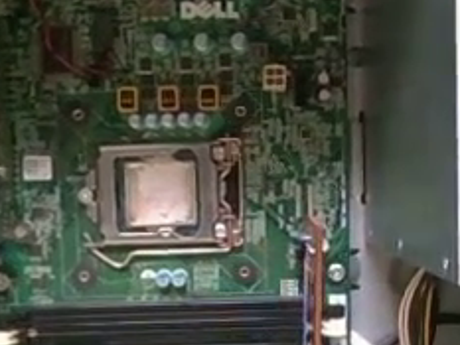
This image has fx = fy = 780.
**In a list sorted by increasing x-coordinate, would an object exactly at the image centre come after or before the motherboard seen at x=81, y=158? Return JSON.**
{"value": "after"}

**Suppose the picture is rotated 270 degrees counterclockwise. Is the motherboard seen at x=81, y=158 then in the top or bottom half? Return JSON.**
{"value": "top"}

